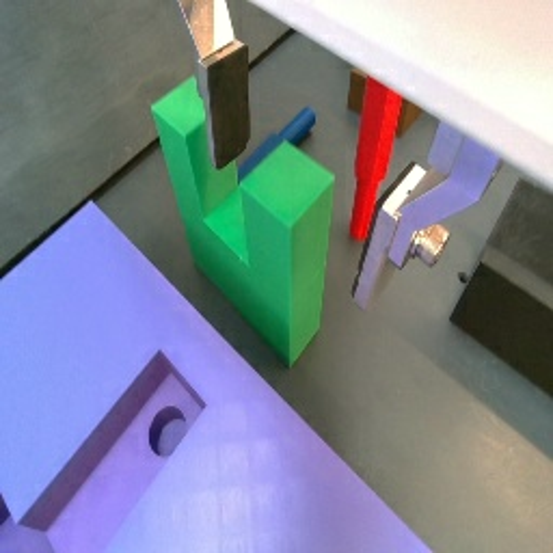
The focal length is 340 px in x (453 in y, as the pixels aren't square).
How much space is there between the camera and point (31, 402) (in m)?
0.156

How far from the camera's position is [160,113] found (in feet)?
0.579

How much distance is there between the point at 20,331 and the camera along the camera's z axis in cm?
17.4

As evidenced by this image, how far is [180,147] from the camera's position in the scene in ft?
0.581

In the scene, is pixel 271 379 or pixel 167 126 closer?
pixel 167 126

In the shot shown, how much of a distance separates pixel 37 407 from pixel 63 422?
0.60 inches

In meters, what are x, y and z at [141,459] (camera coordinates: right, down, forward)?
(-0.062, 0.066, 0.163)

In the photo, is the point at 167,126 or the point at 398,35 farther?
the point at 167,126

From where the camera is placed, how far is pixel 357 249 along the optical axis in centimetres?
25.6

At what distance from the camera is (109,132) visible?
295 mm

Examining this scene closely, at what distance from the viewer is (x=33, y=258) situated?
0.195m

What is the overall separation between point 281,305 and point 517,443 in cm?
14.6

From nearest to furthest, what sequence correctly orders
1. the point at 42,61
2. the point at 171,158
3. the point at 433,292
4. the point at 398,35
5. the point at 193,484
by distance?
the point at 398,35, the point at 193,484, the point at 171,158, the point at 433,292, the point at 42,61

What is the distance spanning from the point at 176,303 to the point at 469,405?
0.176m

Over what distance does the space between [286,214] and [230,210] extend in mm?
74

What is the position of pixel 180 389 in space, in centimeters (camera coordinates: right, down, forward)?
(-4.7, 4.4, 17.8)

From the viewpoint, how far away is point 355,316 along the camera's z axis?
0.231 metres

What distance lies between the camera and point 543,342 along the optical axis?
0.607 ft

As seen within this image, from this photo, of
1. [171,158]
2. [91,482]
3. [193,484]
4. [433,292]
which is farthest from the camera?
[433,292]

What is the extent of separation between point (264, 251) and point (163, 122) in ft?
0.248

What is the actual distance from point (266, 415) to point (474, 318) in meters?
0.145

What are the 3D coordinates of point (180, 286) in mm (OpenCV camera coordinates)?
(-66, 4, 250)

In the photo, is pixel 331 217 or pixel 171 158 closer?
pixel 171 158
